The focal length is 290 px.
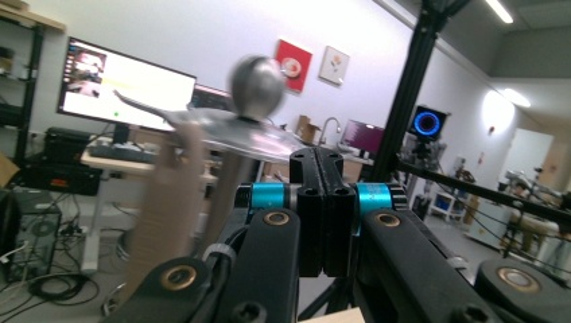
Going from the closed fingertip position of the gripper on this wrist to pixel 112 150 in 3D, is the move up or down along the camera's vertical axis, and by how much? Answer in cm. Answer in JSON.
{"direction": "up", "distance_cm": 6.4}

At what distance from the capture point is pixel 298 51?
10.903 ft

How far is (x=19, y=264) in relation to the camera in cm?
130.0

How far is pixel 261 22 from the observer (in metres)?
3.017

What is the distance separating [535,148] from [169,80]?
611.5 centimetres

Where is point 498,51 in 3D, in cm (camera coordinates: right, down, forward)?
(381.5, -195.7, 518.4)

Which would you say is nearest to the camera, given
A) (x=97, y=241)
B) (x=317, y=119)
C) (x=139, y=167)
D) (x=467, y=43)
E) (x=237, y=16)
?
(x=139, y=167)

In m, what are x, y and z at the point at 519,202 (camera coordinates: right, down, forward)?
(0.792, 0.141, 0.983)

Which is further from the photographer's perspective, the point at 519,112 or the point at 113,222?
the point at 519,112

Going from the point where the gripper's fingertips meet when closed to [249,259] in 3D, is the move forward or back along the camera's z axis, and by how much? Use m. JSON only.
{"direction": "back", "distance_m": 0.053}

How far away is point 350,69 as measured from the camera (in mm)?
3691

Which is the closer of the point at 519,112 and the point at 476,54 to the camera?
the point at 476,54

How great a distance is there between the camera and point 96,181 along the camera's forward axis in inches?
95.45

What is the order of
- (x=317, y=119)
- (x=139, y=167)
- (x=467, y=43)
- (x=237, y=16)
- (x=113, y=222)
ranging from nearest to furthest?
(x=139, y=167), (x=113, y=222), (x=237, y=16), (x=317, y=119), (x=467, y=43)

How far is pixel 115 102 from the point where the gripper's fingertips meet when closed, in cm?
165.9

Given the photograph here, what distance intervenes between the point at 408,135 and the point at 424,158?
0.129 metres

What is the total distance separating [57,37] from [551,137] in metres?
6.792

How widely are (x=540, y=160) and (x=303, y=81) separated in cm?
453.6

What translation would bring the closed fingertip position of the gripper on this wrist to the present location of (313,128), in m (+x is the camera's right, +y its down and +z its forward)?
(0.314, -0.393, 3.357)

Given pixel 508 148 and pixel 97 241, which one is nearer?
pixel 97 241

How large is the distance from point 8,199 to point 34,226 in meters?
0.210

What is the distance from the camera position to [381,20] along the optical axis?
374.5 cm

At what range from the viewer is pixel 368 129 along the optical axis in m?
3.749

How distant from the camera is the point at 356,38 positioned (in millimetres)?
3622

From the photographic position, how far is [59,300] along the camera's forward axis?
128.2 centimetres

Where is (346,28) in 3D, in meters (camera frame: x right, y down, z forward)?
(0.739, -1.604, 3.531)

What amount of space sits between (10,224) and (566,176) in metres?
6.718
